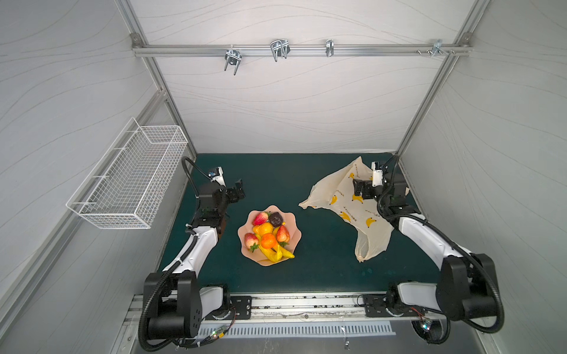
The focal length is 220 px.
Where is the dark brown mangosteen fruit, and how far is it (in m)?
(276, 219), 0.896 m
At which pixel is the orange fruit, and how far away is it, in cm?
(268, 240), 83.0 cm
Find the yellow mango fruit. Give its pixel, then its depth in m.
(266, 228), 0.880 m
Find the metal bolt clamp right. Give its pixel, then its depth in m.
(436, 48), 0.791 m
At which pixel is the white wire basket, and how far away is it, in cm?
(127, 188), 69.7 cm
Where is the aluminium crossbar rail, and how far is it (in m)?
(294, 49), 0.808 m
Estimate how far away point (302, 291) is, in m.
0.788
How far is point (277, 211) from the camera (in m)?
0.935
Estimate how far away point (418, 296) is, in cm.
57.7
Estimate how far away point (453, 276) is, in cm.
43.1
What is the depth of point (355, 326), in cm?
72.1
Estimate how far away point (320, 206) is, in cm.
99.3
